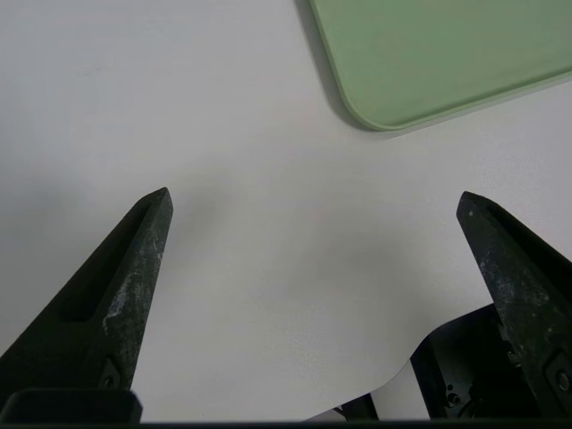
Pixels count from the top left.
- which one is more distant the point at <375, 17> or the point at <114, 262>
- the point at <375, 17>
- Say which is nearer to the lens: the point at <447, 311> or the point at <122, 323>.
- the point at <122, 323>
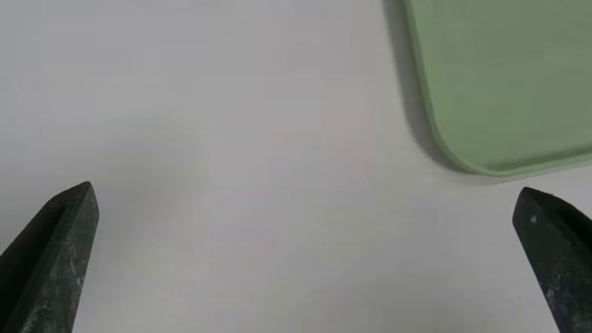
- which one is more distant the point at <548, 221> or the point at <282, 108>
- the point at <282, 108>
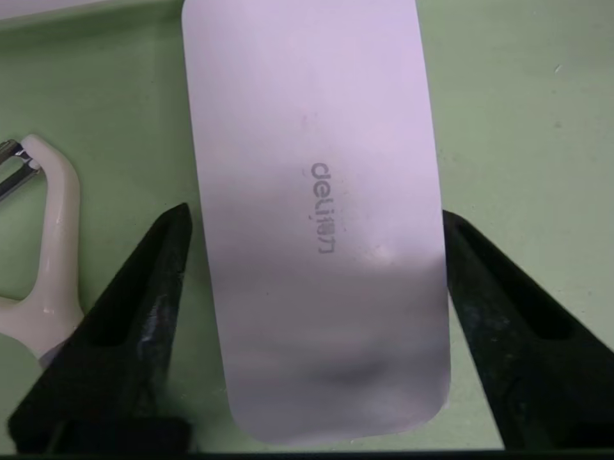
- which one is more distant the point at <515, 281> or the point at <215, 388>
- the point at <215, 388>
